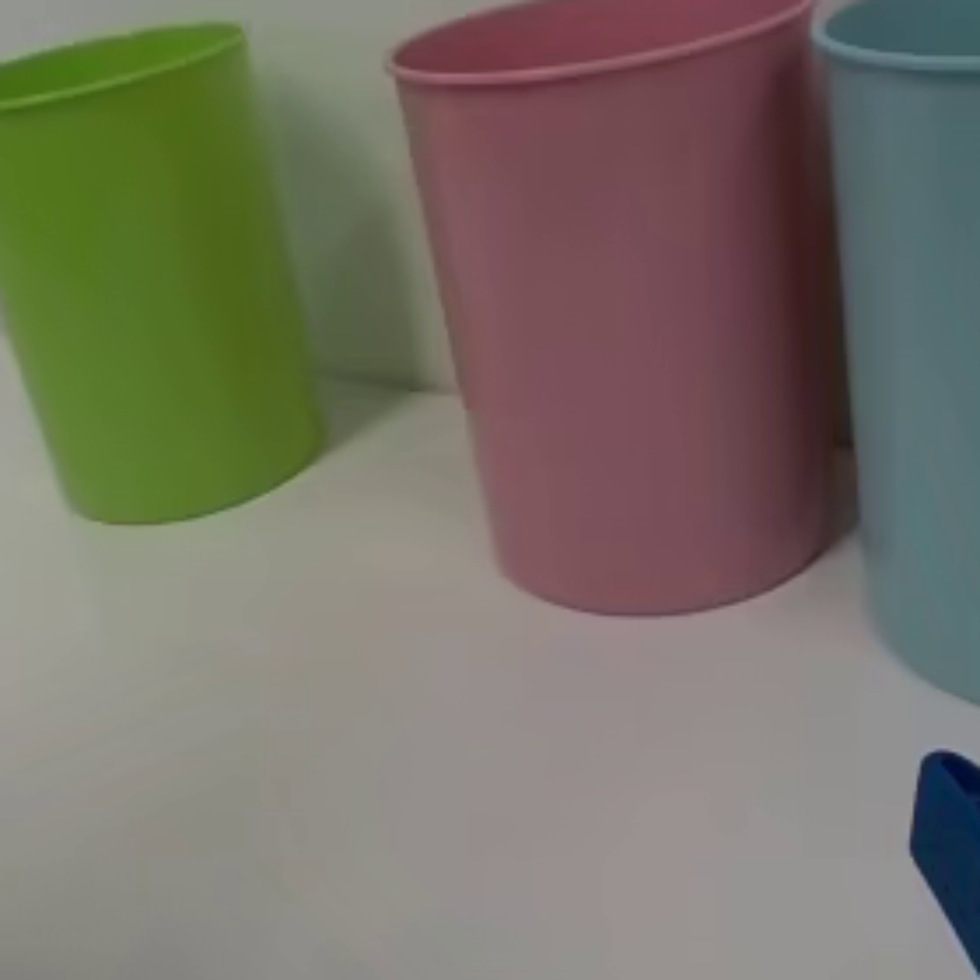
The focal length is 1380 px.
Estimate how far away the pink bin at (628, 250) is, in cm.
51.7
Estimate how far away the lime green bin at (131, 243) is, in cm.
68.0
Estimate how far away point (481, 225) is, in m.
0.500
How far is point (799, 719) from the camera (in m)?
0.473
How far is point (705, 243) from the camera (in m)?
0.480
